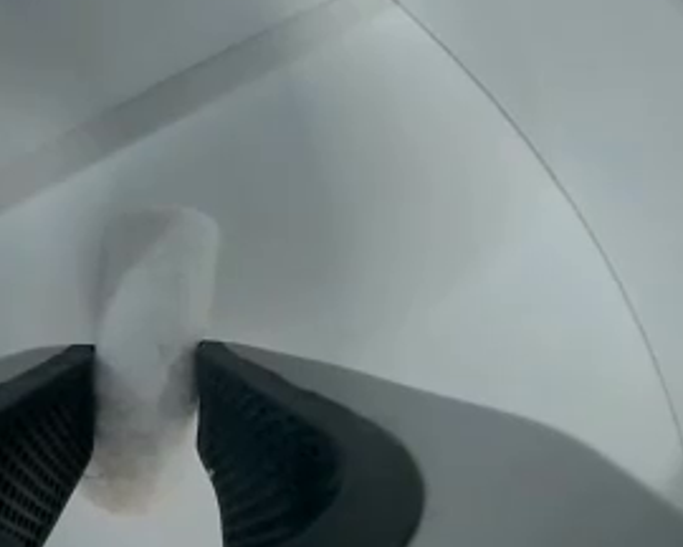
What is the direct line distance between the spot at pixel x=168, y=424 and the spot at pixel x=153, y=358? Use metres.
0.024m or so.
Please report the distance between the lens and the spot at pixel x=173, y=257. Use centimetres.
It's about 9.9cm away.
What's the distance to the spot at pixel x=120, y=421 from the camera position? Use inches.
4.0in from the camera.
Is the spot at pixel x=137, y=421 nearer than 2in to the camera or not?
No
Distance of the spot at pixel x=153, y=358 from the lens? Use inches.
The camera is 4.0in from the spot at pixel x=153, y=358.
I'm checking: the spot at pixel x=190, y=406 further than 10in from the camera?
No
